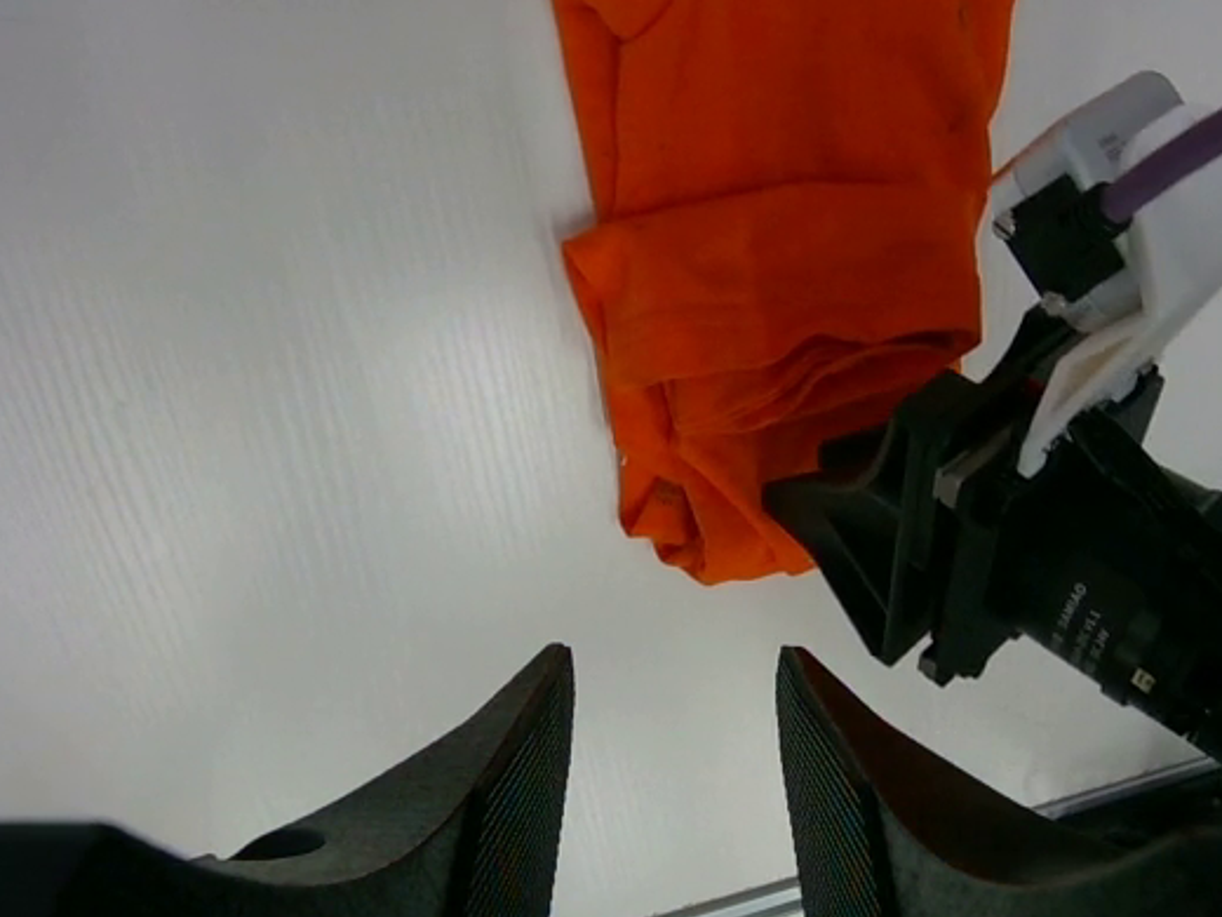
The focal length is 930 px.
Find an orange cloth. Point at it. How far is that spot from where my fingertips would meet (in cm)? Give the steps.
Where the fingertips would meet: pixel (672, 661), depth: about 14.9 cm
Orange cloth: pixel (788, 130), depth: about 29.2 cm
Forward = object depth - fingertip depth = 29.2 - 14.9 = 14.3 cm
Right of the fingertips: about 3.4 cm
Down from the fingertips: about -15.1 cm
Straight-line distance = sqrt(forward^2 + right^2 + down^2) = sqrt(14.3^2 + 3.4^2 + (-15.1)^2) = 21.1 cm
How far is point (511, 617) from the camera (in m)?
0.366
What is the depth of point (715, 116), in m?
0.286
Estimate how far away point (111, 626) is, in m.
0.323
